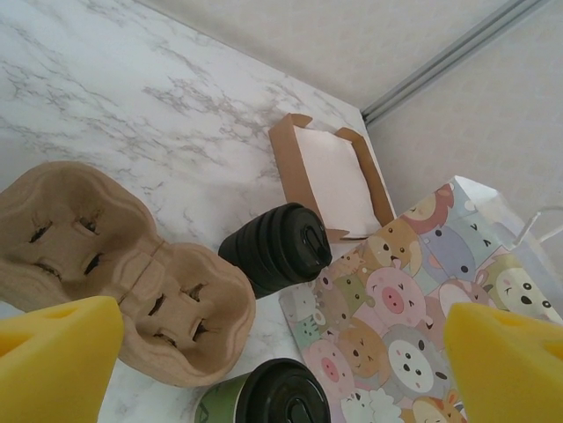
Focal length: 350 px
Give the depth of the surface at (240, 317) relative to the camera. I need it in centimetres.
30.9

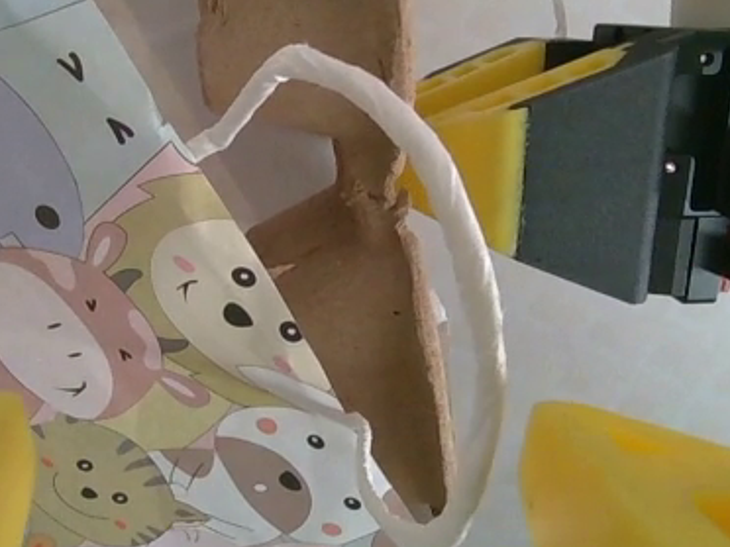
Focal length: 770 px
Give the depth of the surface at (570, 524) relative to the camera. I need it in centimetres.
8.8

